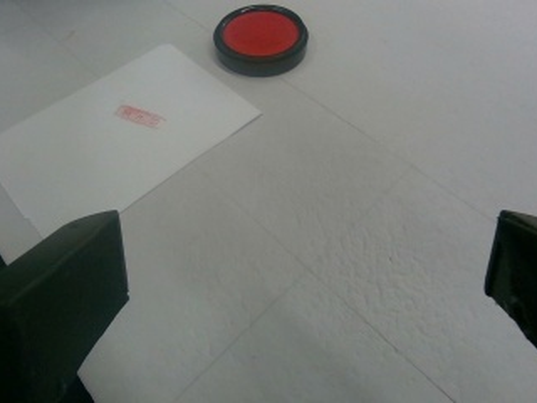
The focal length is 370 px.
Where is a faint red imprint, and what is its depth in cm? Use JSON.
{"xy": [131, 113], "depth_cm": 24.0}
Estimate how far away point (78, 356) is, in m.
0.071
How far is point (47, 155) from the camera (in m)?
0.222
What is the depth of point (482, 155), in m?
0.222
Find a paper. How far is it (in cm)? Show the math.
Position in the image: (93, 151)
Opposite edges: (12, 198), (221, 84)
Apparent size = sqrt((221 - 12)^2 + (198 - 84)^2) = 238 px
True size ≈ 14.6 cm
Depth = focal length * true size / apparent size = 370 * 14.6 / 238 = 22.7 cm
